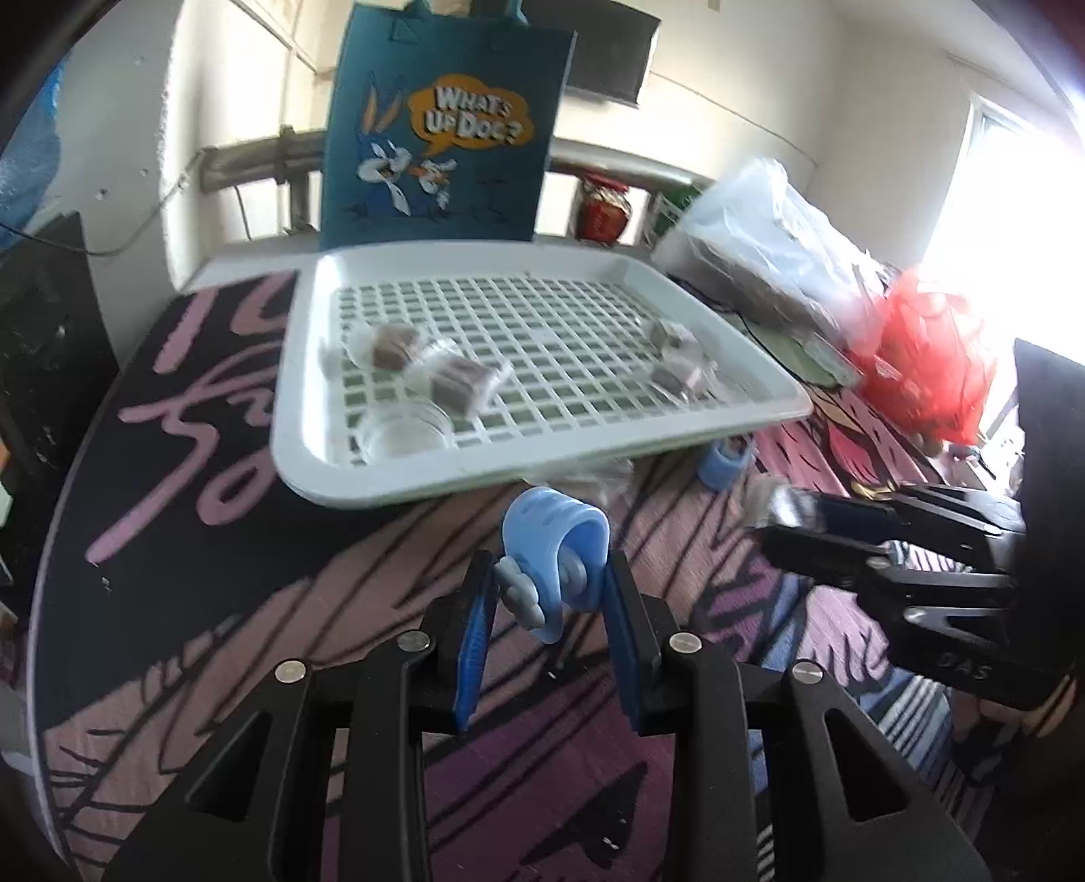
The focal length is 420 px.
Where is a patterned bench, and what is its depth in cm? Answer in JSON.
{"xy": [203, 543], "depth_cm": 12.7}
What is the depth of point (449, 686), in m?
0.070
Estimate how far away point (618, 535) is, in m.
0.180
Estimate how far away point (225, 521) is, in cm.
13.7
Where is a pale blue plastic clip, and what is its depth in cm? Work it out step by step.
Pixel: (555, 551)
Edges: (500, 558), (603, 575)
Span in the image = sqrt((603 - 500)^2 + (575 - 558)^2) = 104 px
Physical span ≈ 2.7 cm
Depth = focal length * physical span / span in the image = 420 * 2.7 / 104 = 10.9 cm
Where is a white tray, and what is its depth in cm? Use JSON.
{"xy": [679, 443], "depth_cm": 18.0}
